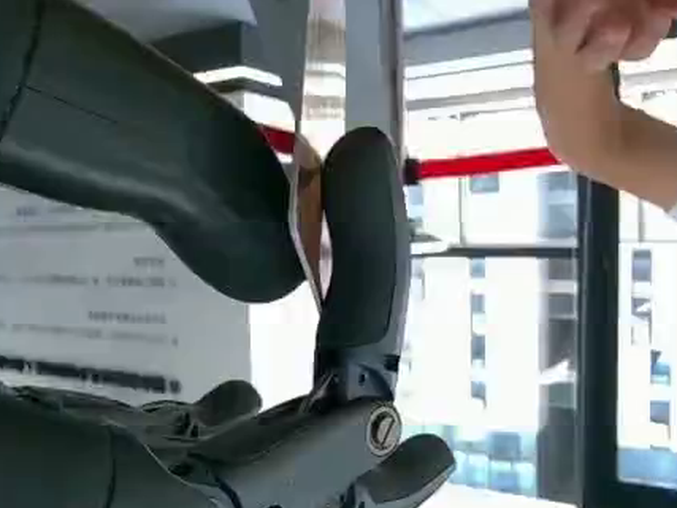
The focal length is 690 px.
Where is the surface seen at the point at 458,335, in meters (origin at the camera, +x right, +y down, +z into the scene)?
(0.657, 0.449, 3.751)

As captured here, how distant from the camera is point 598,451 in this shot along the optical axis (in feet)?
11.190

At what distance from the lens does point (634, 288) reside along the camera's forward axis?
336.9cm

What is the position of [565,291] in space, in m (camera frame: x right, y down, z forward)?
(1.162, 0.194, 3.524)

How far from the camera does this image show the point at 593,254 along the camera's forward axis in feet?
11.012

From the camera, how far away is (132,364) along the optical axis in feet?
11.621

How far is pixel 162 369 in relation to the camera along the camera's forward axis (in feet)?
11.351

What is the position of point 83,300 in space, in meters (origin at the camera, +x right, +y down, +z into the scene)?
(-1.372, 0.253, 3.664)

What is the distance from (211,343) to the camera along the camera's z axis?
333.3 cm

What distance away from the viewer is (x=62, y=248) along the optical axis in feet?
12.190

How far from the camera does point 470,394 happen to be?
146.99 inches

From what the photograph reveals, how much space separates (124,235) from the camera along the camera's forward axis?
11.631 ft
